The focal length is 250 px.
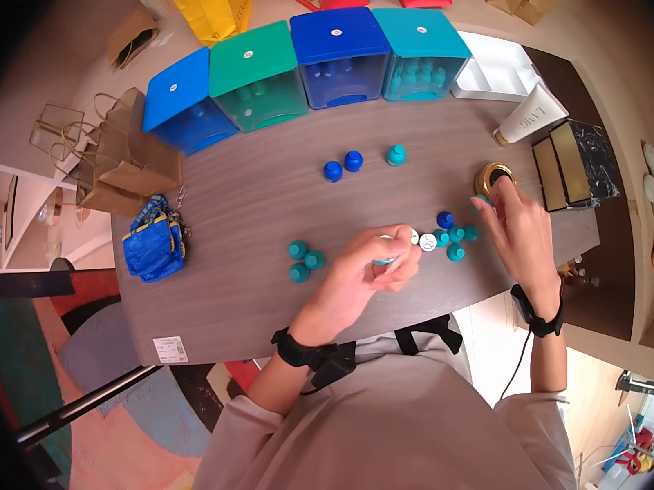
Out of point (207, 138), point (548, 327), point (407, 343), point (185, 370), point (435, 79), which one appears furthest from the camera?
point (185, 370)

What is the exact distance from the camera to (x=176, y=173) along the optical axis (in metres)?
0.37

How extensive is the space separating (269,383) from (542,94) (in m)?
0.54

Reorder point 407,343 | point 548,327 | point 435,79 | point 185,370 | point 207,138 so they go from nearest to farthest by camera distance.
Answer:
point 548,327 → point 435,79 → point 207,138 → point 407,343 → point 185,370

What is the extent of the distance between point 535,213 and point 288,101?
1.278 feet

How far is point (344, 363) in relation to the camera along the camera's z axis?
0.26 metres

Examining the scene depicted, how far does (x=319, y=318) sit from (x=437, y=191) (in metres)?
0.25

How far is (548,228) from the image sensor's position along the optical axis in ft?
0.71

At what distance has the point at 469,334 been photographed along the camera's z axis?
3.249 feet

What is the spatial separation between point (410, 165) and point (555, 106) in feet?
0.81

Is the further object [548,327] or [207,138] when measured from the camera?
[207,138]

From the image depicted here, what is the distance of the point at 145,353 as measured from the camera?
0.37 m

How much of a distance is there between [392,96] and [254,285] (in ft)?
1.20

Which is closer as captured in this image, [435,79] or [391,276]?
[391,276]

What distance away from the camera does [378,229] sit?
0.24m

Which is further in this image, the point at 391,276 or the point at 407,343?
the point at 407,343

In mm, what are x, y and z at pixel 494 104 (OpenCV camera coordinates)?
(305, -264, 333)

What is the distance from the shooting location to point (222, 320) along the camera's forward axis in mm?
366

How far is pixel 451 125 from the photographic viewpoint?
1.135 feet

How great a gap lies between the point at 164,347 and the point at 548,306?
61.1 centimetres

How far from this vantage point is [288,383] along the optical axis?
0.29m

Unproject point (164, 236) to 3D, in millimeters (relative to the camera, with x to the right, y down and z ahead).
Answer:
(-259, -14, 338)

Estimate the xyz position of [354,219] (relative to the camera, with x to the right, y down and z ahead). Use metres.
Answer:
(0.038, -0.036, 0.350)
